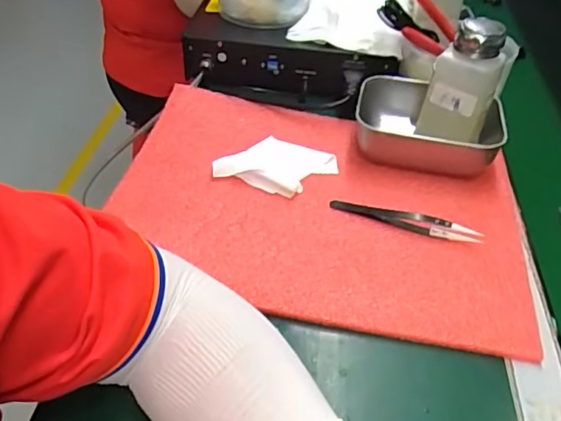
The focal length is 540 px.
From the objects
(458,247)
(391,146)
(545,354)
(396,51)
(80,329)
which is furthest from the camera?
(396,51)

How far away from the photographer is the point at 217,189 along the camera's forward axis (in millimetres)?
477

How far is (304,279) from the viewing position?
40.5 cm

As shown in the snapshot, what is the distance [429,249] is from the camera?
1.433ft

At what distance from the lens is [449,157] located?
18.89 inches

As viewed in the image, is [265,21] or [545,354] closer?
[545,354]

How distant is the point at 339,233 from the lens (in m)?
0.444

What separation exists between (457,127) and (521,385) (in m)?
0.237

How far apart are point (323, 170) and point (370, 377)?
0.208 metres

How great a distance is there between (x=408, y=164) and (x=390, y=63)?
5.38 inches

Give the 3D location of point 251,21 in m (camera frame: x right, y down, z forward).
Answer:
(-0.032, -0.211, 0.596)

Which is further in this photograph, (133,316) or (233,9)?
(233,9)

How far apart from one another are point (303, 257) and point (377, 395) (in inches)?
4.68

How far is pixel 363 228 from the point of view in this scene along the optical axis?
45.0cm

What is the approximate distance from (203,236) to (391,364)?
176mm

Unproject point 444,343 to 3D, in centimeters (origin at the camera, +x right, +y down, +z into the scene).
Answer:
(11.3, 9.2, 37.6)

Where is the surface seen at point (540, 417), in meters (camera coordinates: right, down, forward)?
(0.164, 0.130, 0.342)

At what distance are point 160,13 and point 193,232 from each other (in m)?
0.513

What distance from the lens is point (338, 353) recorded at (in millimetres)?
370

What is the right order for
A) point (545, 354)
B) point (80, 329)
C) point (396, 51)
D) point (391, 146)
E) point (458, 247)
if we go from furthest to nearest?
point (396, 51)
point (391, 146)
point (458, 247)
point (545, 354)
point (80, 329)

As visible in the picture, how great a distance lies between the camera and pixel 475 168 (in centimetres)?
49.4

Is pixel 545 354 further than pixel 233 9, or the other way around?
pixel 233 9

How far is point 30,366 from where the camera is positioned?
0.871 feet
